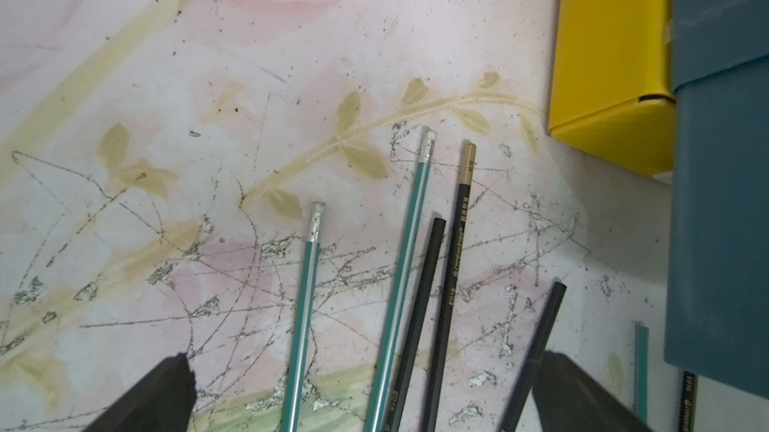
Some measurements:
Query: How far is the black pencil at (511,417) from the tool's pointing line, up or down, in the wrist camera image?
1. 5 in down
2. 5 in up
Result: 1
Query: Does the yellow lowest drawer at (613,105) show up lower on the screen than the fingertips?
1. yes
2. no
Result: 2
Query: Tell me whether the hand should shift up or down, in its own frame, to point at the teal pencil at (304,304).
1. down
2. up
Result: 1
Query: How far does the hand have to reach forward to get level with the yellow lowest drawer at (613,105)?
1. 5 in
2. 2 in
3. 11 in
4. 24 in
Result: 1
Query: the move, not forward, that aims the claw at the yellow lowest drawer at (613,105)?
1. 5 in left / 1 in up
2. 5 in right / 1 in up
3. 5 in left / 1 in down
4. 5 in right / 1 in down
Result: 2
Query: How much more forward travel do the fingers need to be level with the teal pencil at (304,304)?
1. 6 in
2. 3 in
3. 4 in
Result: 2
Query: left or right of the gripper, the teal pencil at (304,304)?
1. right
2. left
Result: 2
